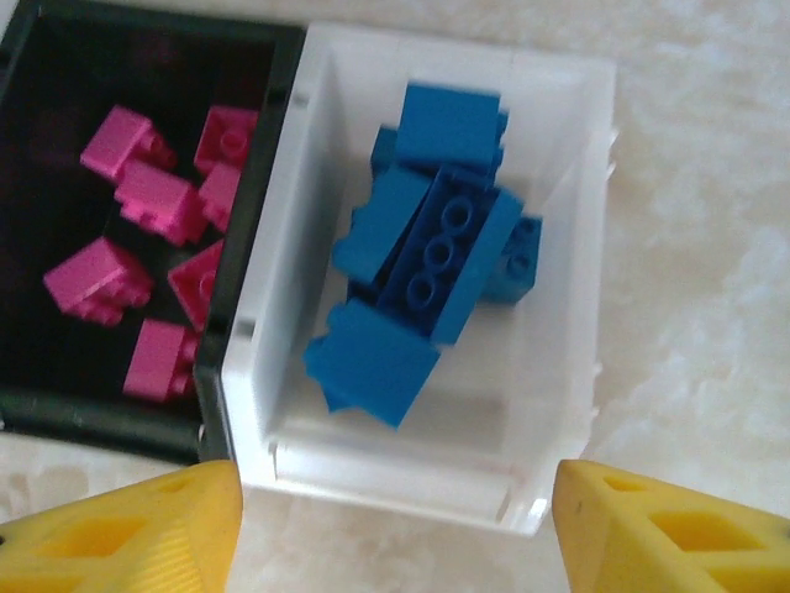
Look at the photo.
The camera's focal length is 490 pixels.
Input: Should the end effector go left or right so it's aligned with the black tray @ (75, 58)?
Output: left
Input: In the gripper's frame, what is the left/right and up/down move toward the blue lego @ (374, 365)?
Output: left 0.8 centimetres; down 2.2 centimetres
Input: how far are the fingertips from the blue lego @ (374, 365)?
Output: 7.9 centimetres
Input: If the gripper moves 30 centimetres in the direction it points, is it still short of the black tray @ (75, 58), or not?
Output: no
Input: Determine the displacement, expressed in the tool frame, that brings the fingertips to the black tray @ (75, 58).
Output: left 14.2 centimetres; up 7.7 centimetres; forward 17.2 centimetres
